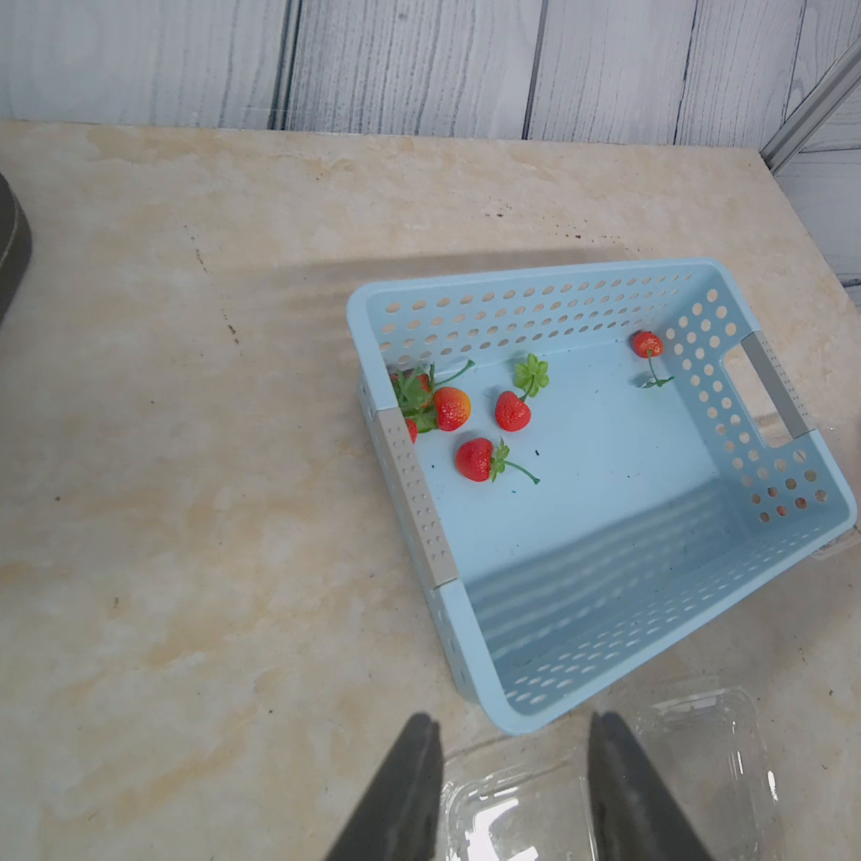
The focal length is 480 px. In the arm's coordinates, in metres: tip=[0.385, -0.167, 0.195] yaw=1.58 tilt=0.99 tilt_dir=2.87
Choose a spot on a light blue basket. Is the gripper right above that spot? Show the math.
Light blue basket: pixel (574, 572)
Spot straight below the gripper: (360, 708)
Error right in the image ≈ 0.127 m
Error up in the image ≈ 0.073 m
Image right, in the arm's axes = (cos(yaw), sin(yaw)) = (cos(1.58), sin(1.58)) = (-0.009, 1.000)
Image up, in the arm's axes = (-sin(yaw), cos(yaw)) = (-1.000, -0.009)
Move = error right * image right + error up * image up = 0.127 * (-0.009, 1.000) + 0.073 * (-1.000, -0.009) = (-0.074, 0.126) m
New position = tip + move = (0.385, -0.167) + (-0.074, 0.126) = (0.311, -0.041) m
Distance to move = sqrt((-0.074)^2 + 0.126^2) = 0.146 m
Lined up (within 0.02 m)? 0.146 >= 0.02, so no
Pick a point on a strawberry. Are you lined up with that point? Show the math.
Strawberry: pixel (483, 461)
Spot straight below the gripper: (360, 708)
Error right in the image ≈ 0.056 m
Error up in the image ≈ 0.127 m
Image right, in the arm's axes = (cos(yaw), sin(yaw)) = (cos(1.58), sin(1.58)) = (-0.009, 1.000)
Image up, in the arm's axes = (-sin(yaw), cos(yaw)) = (-1.000, -0.009)
Move = error right * image right + error up * image up = 0.056 * (-0.009, 1.000) + 0.127 * (-1.000, -0.009) = (-0.128, 0.055) m
New position = tip + move = (0.385, -0.167) + (-0.128, 0.055) = (0.257, -0.112) m
Distance to move = sqrt((-0.128)^2 + 0.055^2) = 0.139 m
Lined up (within 0.02 m)? 0.139 >= 0.02, so no
